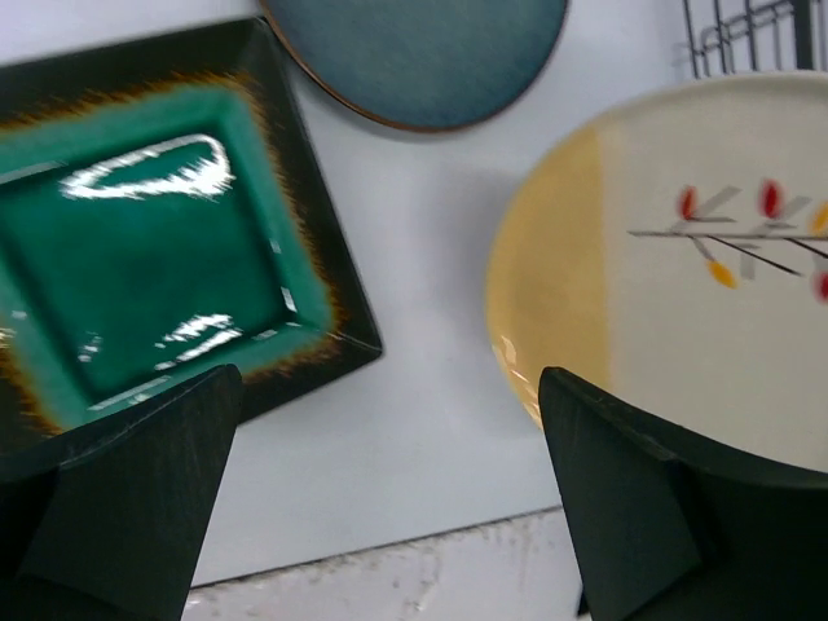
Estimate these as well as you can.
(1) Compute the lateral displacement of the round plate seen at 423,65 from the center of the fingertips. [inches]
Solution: 0.5 in right
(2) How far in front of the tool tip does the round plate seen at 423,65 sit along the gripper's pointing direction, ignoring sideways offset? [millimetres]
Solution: about 238 mm
